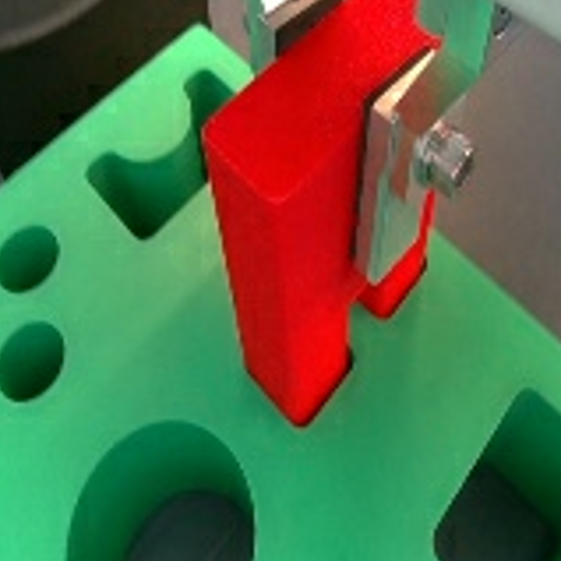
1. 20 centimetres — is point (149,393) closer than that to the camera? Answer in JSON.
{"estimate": true}
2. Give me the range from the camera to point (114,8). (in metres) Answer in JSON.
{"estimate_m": 0.251}
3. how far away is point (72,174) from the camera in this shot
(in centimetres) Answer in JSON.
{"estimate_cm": 21.0}
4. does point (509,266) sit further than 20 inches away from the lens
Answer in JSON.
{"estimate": false}
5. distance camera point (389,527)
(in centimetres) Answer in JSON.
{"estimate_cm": 15.0}
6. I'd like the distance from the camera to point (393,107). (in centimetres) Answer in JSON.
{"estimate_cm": 11.0}
